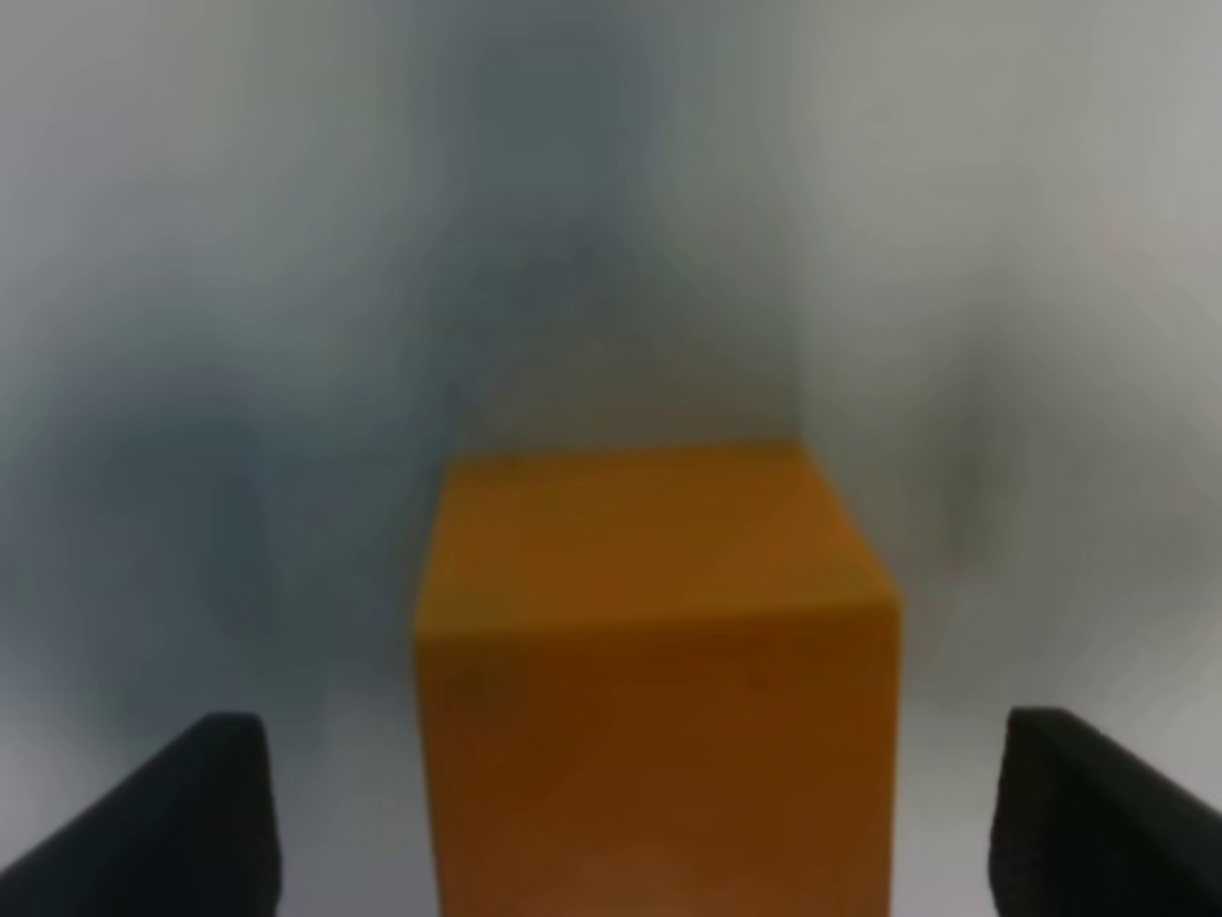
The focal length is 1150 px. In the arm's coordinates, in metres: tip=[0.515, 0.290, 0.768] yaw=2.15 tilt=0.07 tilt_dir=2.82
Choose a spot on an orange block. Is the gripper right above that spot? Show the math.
Orange block: pixel (659, 631)
Spot straight below the gripper: (652, 748)
Error right in the picture ≈ -0.001 m
Error up in the picture ≈ 0.026 m
Picture right, in the arm's axes = (cos(yaw), sin(yaw)) = (cos(2.15), sin(2.15)) = (-0.547, 0.837)
Picture up, in the arm's axes = (-sin(yaw), cos(yaw)) = (-0.837, -0.547)
Move = error right × picture right + error up × picture up = -0.001 × (-0.547, 0.837) + 0.026 × (-0.837, -0.547) = (-0.021, -0.015) m
New position = tip + move = (0.515, 0.290) + (-0.021, -0.015) = (0.494, 0.275) m
Length of the move = √((-0.021)² + (-0.015)²) = 0.026 m
Lined up (within 0.02 m)? 0.026 ≥ 0.02, so no
